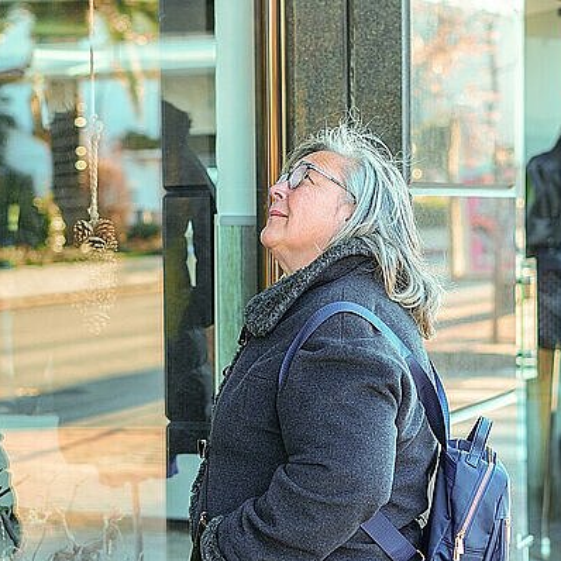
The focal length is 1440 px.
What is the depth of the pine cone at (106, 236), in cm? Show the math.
Edges: (102, 218), (110, 250)
Physical span: about 10.6 cm
Span in pixels = sqrt((110 - 102)^2 + (250 - 218)^2) = 33 px
Distance = focal length * physical span / span in pixels = 1440 * 10.6 / 33 = 462.5 cm
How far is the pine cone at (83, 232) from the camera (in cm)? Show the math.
Edges: (81, 219), (81, 245)
Physical span: about 8.6 cm
Span in pixels = 245 - 219 = 26 px
Distance = focal length * physical span / span in pixels = 1440 * 8.6 / 26 = 476.3 cm
